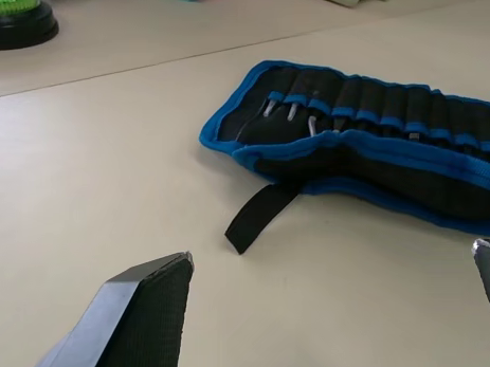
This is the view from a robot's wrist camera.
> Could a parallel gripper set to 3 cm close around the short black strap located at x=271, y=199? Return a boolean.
True
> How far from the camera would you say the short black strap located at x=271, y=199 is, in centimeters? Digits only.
23
